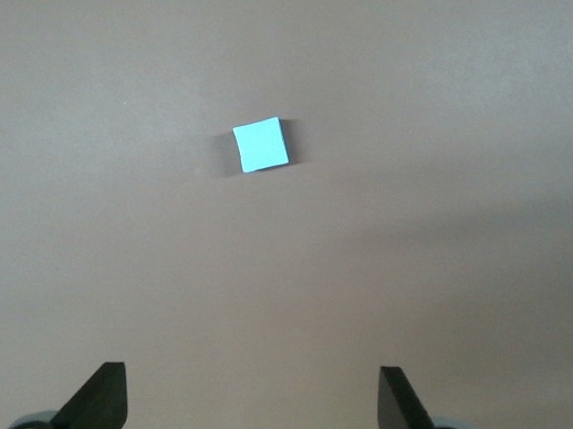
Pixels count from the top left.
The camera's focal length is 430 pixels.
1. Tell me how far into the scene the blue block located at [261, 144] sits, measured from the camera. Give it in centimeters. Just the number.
55
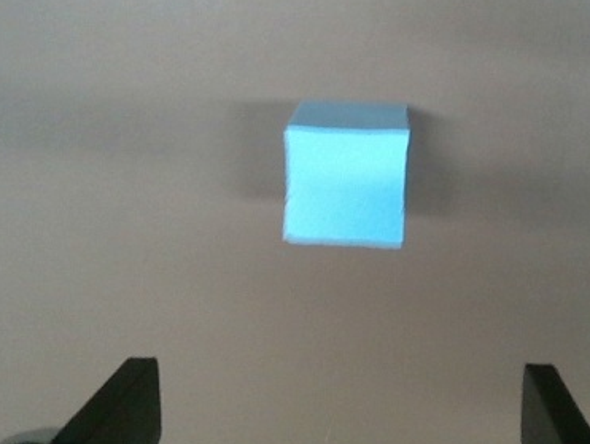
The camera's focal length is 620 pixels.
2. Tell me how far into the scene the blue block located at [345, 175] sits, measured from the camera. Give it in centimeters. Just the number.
29
